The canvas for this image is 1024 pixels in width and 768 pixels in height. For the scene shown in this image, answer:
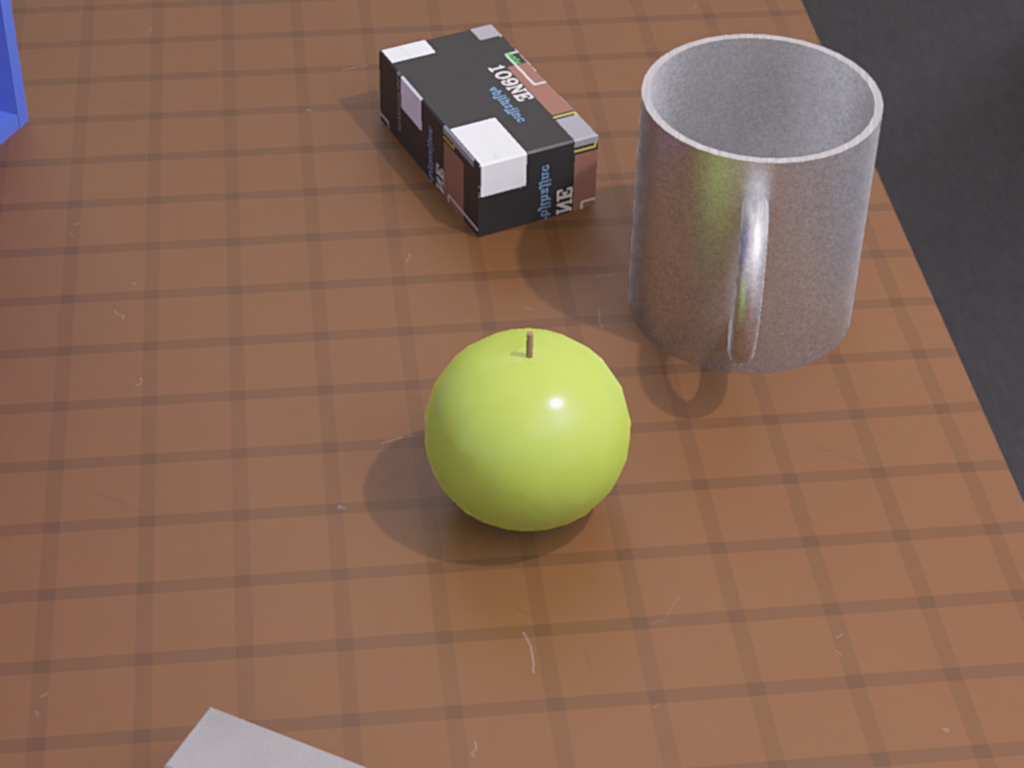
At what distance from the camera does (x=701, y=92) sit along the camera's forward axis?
2.787ft

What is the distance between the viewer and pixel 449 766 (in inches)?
26.71

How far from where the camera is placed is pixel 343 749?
683mm

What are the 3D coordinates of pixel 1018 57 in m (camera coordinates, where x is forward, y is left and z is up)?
(2.621, -0.628, 0.405)

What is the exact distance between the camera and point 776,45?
83.9 cm

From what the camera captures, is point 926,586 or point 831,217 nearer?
point 926,586

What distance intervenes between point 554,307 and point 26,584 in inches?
9.74

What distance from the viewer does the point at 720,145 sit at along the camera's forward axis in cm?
87.0

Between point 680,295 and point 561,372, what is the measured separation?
0.11 m

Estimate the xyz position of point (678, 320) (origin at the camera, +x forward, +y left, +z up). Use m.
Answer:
(0.829, -0.065, 0.025)

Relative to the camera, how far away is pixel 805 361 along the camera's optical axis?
83.8cm

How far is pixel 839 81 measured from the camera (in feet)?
2.73

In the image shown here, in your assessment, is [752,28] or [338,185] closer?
[338,185]

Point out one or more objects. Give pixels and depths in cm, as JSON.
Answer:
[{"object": "mug", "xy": [751, 201], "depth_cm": 77.3}]

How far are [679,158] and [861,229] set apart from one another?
3.35 inches

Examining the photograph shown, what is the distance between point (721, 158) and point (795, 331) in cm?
8.7

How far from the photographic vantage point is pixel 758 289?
765mm

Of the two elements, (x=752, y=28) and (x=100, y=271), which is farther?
(x=752, y=28)
